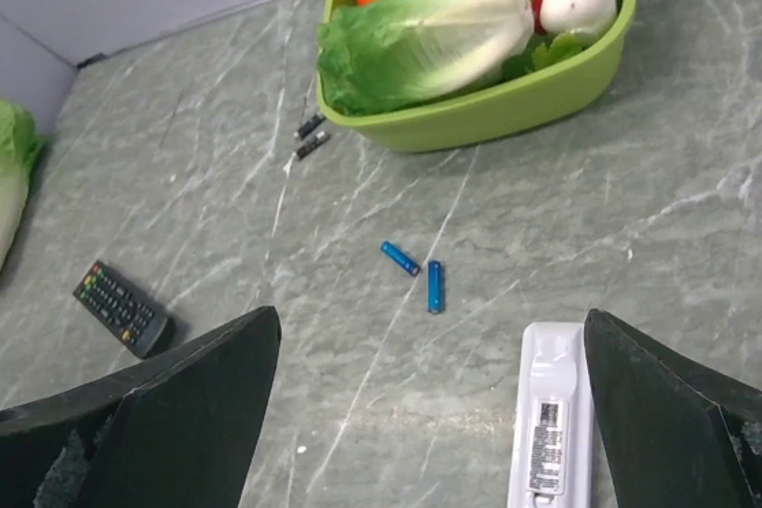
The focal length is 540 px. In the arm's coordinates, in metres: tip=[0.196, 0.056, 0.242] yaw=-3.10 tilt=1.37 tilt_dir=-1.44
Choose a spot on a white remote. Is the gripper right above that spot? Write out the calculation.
White remote: pixel (552, 459)
Where the gripper would land: (583, 436)
Error right in the picture ≈ -0.020 m
Error up in the picture ≈ -0.013 m
Picture right, in the arm's axes = (cos(yaw), sin(yaw)) = (cos(-3.10), sin(-3.10)) = (-0.999, -0.042)
Picture up, in the arm's axes = (-sin(yaw), cos(yaw)) = (0.042, -0.999)
Move = error right × picture right + error up × picture up = -0.020 × (-0.999, -0.042) + (-0.013) × (0.042, -0.999) = (0.019, 0.014) m
Goal = tip + move = (0.196, 0.056) + (0.019, 0.014) = (0.215, 0.070) m
Length of the move = √(0.019² + 0.014²) = 0.024 m
Lined up (within 0.02 m)? 0.024 ≥ 0.02, so no
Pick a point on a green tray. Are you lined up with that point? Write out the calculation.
Green tray: pixel (524, 103)
Where the gripper would land: (583, 436)
Error right in the picture ≈ -0.012 m
Error up in the picture ≈ 0.244 m
Picture right, in the arm's axes = (cos(yaw), sin(yaw)) = (cos(-3.10), sin(-3.10)) = (-0.999, -0.042)
Picture up, in the arm's axes = (-sin(yaw), cos(yaw)) = (0.042, -0.999)
Move = error right × picture right + error up × picture up = -0.012 × (-0.999, -0.042) + 0.244 × (0.042, -0.999) = (0.022, -0.243) m
Goal = tip + move = (0.196, 0.056) + (0.022, -0.243) = (0.218, -0.187) m
Length of the move = √(0.022² + (-0.243)²) = 0.244 m
Lined up (within 0.02 m)? 0.244 ≥ 0.02, so no
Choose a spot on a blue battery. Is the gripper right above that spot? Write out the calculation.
Blue battery: pixel (390, 249)
Where the gripper would land: (583, 436)
Error right in the picture ≈ -0.148 m
Error up in the picture ≈ 0.163 m
Picture right, in the arm's axes = (cos(yaw), sin(yaw)) = (cos(-3.10), sin(-3.10)) = (-0.999, -0.042)
Picture up, in the arm's axes = (-sin(yaw), cos(yaw)) = (0.042, -0.999)
Move = error right × picture right + error up × picture up = -0.148 × (-0.999, -0.042) + 0.163 × (0.042, -0.999) = (0.155, -0.157) m
Goal = tip + move = (0.196, 0.056) + (0.155, -0.157) = (0.351, -0.101) m
Length of the move = √(0.155² + (-0.157)²) = 0.221 m
Lined up (within 0.02 m)? 0.221 ≥ 0.02, so no
